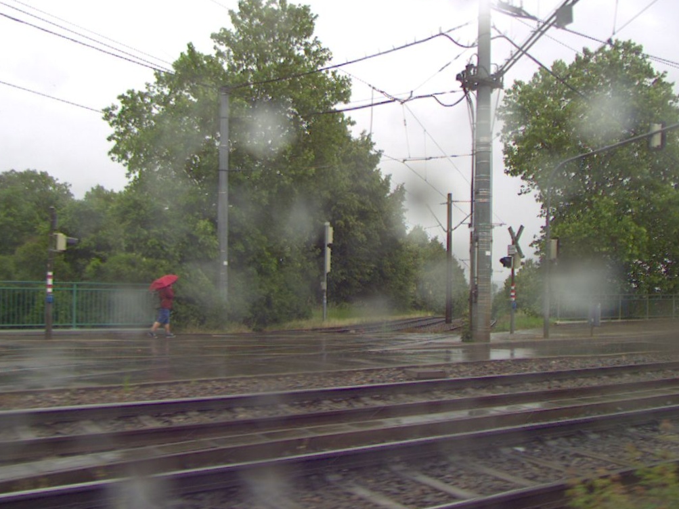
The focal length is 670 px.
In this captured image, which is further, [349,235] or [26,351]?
[349,235]

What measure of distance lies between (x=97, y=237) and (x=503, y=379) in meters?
16.5

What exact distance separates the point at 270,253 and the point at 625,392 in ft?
60.2

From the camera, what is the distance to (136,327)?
777 inches

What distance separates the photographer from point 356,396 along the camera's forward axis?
9217 millimetres

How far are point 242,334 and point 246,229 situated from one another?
4.23 metres

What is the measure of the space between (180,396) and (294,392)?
1653 millimetres

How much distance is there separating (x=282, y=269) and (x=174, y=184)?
669 centimetres

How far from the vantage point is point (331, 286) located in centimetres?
4276

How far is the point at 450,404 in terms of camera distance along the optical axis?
8.32 meters

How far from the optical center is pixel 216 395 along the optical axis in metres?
8.21

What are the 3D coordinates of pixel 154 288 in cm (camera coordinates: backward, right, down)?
(-1902, -543, 95)

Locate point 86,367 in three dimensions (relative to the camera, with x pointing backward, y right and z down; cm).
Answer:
(-1968, -776, 331)

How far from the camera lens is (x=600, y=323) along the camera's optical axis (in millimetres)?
28416

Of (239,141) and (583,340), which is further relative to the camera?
(239,141)

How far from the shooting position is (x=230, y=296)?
24094mm

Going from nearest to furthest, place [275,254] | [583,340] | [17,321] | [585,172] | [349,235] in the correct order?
[17,321] < [583,340] < [275,254] < [585,172] < [349,235]

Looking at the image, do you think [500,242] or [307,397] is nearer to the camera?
[307,397]

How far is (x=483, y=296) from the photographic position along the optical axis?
20255 mm

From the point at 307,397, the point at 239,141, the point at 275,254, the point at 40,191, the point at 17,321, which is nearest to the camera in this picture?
the point at 307,397

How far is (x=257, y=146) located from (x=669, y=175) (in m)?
22.7

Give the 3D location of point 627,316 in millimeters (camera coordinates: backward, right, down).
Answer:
(-33952, 13994, 2939)

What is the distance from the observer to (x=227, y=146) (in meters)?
27.3
